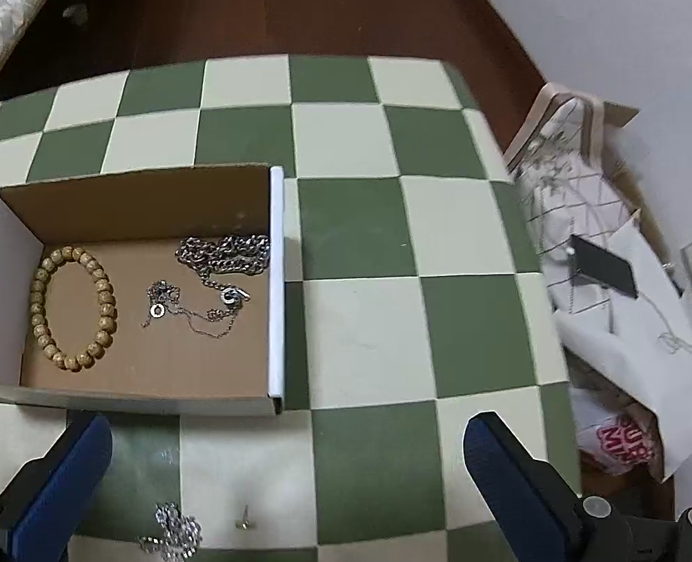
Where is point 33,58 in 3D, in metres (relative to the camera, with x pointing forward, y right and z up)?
(0.911, -0.926, 0.706)

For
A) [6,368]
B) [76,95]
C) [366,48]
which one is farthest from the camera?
[366,48]

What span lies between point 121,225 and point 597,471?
2.742 feet

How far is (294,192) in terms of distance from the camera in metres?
0.286

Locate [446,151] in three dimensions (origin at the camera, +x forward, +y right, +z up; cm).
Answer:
(32.0, 8.1, 10.2)

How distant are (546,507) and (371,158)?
0.897 feet

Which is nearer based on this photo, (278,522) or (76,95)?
(278,522)

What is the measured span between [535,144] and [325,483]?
0.603m

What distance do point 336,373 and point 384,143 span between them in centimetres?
17.8

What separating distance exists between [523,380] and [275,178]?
19.4cm

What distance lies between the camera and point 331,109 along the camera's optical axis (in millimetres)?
323

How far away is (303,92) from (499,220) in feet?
0.611

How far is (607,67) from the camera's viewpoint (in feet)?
2.387

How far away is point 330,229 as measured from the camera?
0.277 metres

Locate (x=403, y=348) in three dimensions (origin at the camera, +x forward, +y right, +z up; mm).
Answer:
(251, 35, -40)

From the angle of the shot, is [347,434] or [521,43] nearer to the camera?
[347,434]

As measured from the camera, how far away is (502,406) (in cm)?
24.4

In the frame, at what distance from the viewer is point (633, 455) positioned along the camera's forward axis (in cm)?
49.8

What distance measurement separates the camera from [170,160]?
0.285 meters

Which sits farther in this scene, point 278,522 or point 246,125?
point 246,125

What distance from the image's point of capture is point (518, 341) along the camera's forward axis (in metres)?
0.263

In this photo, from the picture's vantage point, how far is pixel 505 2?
3.447 ft

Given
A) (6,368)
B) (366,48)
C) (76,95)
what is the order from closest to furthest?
(6,368) → (76,95) → (366,48)
